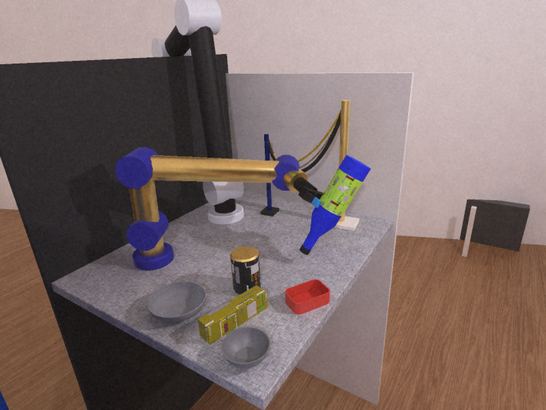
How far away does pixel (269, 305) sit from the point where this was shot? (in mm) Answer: 900 millimeters or so.
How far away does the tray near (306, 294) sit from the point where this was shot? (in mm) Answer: 933 millimeters or so.
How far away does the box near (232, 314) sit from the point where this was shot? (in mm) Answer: 811 millimeters or so.
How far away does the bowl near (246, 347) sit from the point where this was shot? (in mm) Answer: 771 millimeters or so.
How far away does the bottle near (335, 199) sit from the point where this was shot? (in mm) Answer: 968 millimeters or so.
